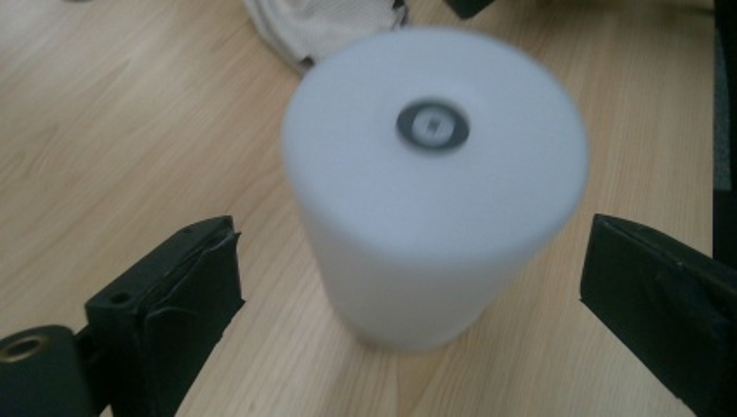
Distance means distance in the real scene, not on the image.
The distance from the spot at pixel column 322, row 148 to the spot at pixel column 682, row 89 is 304 mm.
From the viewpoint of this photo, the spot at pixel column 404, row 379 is 181 mm away.
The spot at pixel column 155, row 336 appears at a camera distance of 62 mm.
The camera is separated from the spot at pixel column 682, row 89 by 272 mm.
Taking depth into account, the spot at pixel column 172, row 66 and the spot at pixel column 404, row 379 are 273 mm apart.
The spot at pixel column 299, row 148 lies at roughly 100 mm from the camera.
